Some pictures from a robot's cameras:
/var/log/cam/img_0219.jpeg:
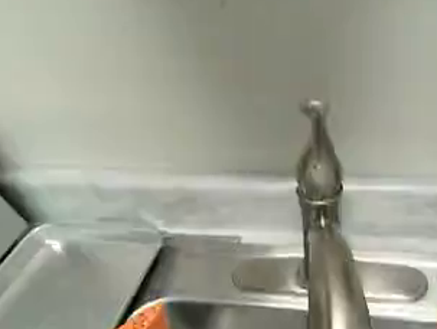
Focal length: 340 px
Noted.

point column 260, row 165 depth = 49 cm
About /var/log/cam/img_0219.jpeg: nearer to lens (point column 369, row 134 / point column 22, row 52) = point column 369, row 134
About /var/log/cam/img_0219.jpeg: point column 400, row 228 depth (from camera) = 43 cm
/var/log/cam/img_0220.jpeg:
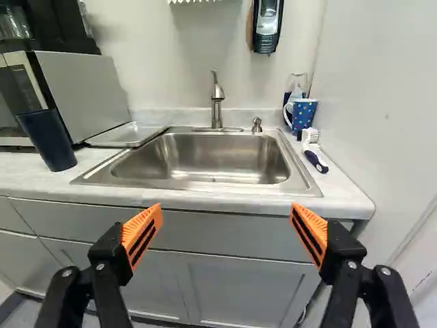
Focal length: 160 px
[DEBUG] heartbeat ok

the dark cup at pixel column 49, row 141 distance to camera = 43 cm
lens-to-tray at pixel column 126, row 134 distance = 77 cm
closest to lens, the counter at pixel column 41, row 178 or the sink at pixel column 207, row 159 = the counter
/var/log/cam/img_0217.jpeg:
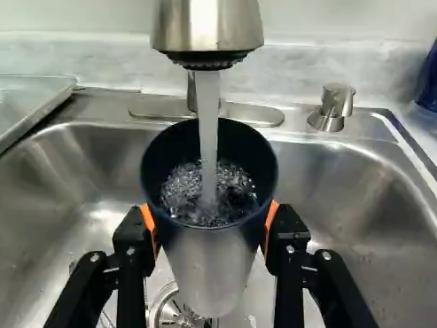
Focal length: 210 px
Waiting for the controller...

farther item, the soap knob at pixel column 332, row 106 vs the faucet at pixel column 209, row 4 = the soap knob
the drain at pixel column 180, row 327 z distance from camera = 33 cm
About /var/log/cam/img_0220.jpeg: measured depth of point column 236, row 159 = 80 cm
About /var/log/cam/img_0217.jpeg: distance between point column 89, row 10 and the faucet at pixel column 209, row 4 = 41 cm
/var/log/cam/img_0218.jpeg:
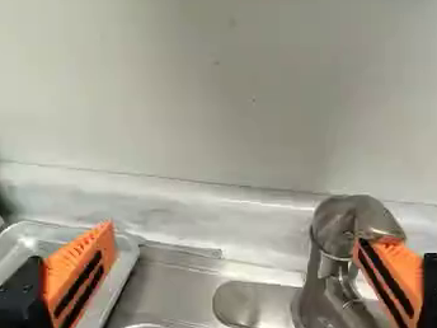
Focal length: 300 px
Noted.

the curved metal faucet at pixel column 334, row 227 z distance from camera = 23 cm
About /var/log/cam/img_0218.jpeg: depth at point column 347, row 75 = 27 cm
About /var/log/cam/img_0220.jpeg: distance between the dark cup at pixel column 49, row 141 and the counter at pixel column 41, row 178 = 11 cm
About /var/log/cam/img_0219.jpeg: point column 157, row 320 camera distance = 17 cm
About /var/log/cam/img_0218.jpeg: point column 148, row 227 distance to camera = 46 cm
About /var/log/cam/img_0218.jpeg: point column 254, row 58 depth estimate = 28 cm
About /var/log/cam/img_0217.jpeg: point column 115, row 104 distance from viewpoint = 38 cm
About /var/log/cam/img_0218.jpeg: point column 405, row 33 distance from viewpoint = 23 cm
